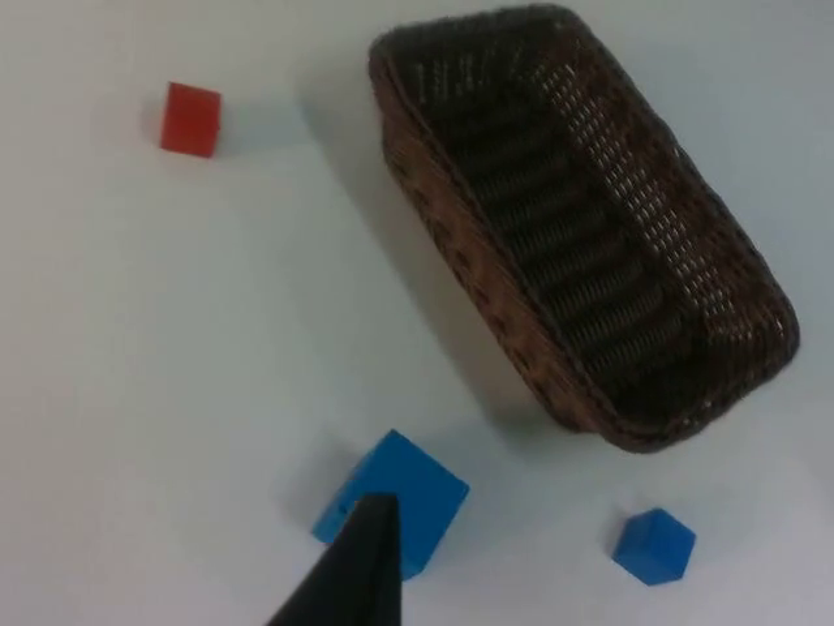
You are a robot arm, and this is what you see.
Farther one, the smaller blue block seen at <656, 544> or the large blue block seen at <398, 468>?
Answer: smaller blue block
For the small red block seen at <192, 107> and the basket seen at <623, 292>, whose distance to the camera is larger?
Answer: basket
